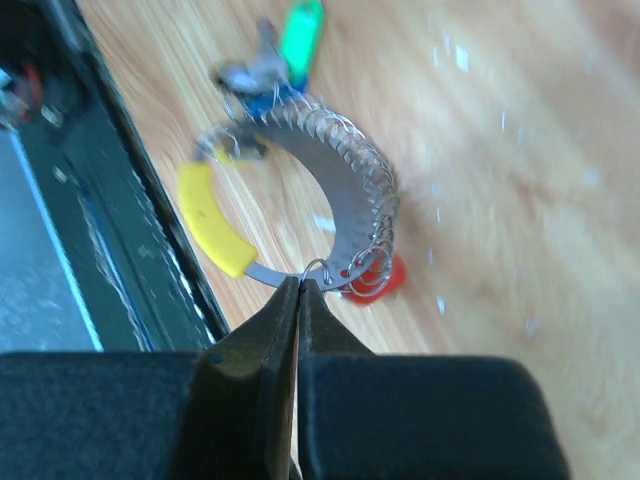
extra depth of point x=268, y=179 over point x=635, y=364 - 8 cm
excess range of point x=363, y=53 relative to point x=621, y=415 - 5 cm
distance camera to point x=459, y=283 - 20 cm
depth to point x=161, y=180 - 30 cm
